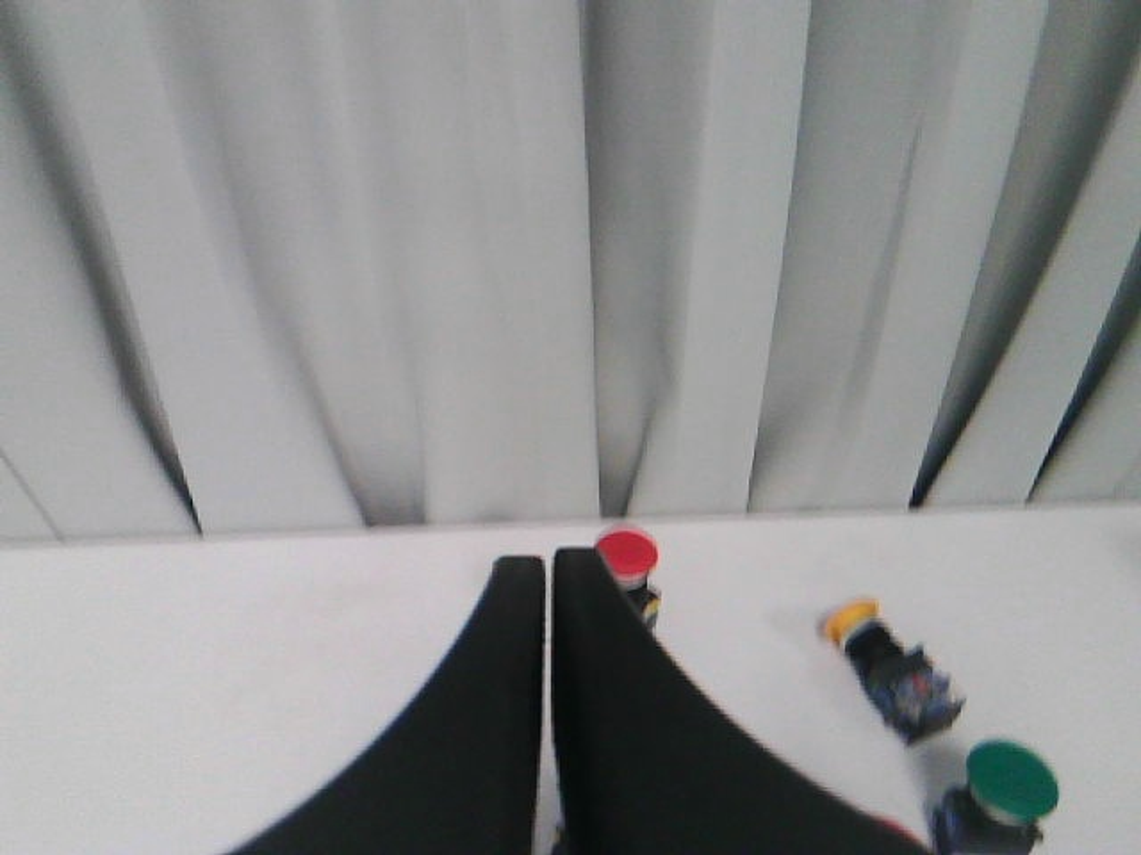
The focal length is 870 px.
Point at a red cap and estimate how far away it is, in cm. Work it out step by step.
Pixel: (628, 551)
Edges: (615, 529), (645, 575)
Apparent size = √((645 - 615)² + (575 - 529)²) = 55 px
True size ≈ 3.4 cm
Depth = focal length · true size / apparent size = 870 · 3.4 / 55 = 53.8 cm
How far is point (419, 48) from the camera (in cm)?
41.9
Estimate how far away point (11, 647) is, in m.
0.564
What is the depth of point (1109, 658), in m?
0.539
